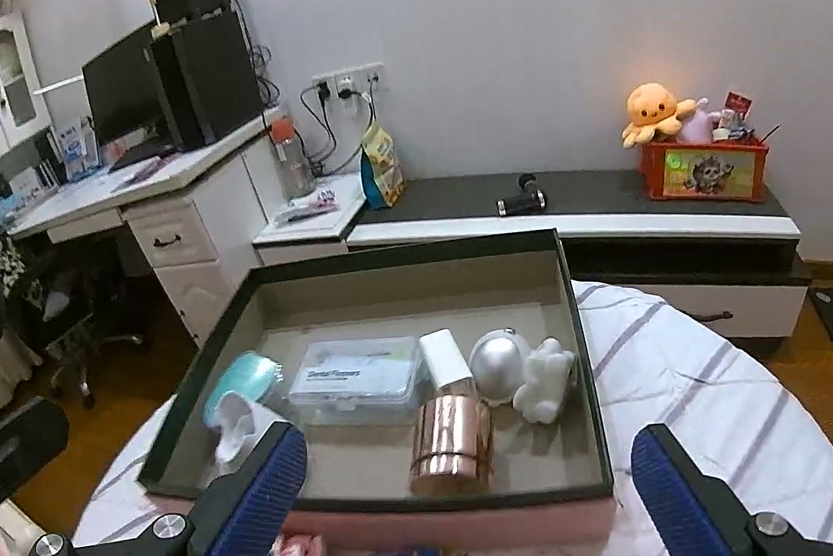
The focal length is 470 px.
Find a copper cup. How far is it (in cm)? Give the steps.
Position in the image: (451, 451)
Edges: (413, 444), (491, 447)
Size in the image = sqrt((491 - 413)^2 + (447 - 444)^2) = 78 px
True size ≈ 4.3 cm
Distance from the camera = focal length * true size / size in the image = 470 * 4.3 / 78 = 25.9 cm
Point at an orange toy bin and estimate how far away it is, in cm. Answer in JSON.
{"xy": [727, 172], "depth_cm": 103.8}
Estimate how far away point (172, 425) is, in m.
0.272
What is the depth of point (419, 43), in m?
1.188
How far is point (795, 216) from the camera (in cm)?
125.5
